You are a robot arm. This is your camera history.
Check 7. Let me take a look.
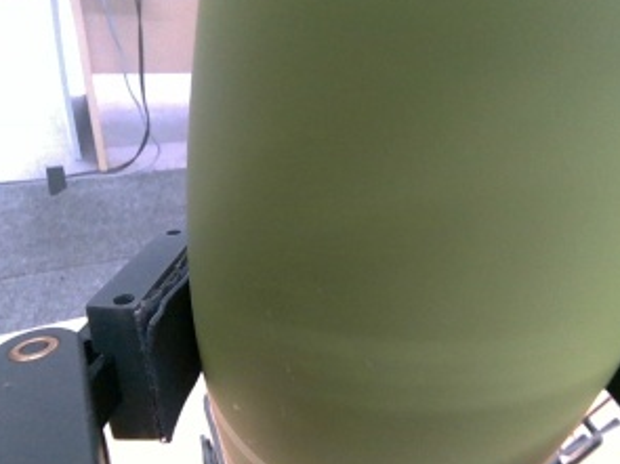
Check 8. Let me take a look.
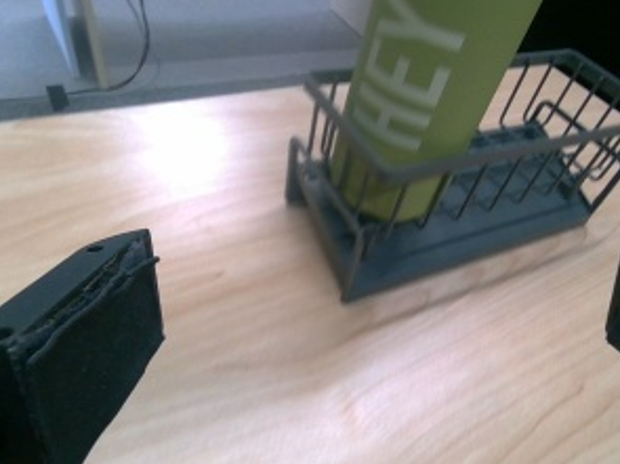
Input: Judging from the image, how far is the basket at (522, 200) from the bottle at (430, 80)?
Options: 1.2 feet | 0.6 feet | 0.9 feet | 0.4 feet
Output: 0.6 feet
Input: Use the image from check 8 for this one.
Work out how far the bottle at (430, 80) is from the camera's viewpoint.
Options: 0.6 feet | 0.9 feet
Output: 0.6 feet
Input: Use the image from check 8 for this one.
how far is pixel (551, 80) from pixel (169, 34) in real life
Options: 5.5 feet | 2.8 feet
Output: 5.5 feet
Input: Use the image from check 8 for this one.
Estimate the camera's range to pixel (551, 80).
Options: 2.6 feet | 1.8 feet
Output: 1.8 feet
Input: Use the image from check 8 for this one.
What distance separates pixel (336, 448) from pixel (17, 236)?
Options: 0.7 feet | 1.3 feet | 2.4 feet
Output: 0.7 feet
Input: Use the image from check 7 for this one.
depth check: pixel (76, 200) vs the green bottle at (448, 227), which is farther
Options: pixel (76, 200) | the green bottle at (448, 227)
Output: pixel (76, 200)
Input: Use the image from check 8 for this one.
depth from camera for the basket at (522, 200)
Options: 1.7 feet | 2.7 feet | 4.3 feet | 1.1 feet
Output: 1.1 feet
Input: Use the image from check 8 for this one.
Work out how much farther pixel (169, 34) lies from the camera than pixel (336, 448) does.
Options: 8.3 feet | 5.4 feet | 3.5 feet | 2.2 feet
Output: 5.4 feet
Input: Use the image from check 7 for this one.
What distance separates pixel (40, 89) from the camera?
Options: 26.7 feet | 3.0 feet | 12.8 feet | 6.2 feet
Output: 6.2 feet
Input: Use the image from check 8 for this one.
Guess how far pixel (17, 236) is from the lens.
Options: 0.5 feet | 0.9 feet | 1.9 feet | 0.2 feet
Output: 0.9 feet
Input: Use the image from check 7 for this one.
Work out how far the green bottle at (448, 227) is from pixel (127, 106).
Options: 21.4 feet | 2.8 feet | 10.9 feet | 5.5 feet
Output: 5.5 feet
